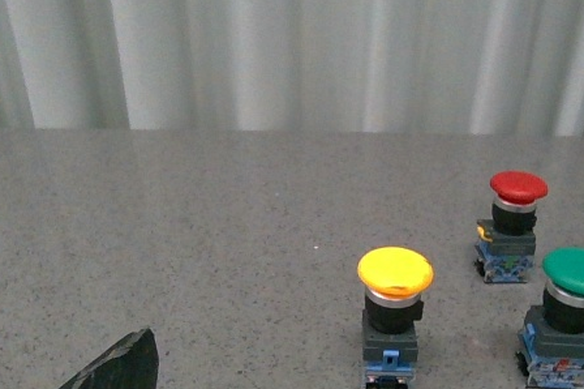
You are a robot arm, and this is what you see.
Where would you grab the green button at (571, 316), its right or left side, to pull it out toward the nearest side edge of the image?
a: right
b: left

a

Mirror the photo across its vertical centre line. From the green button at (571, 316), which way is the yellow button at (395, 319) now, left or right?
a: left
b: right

b

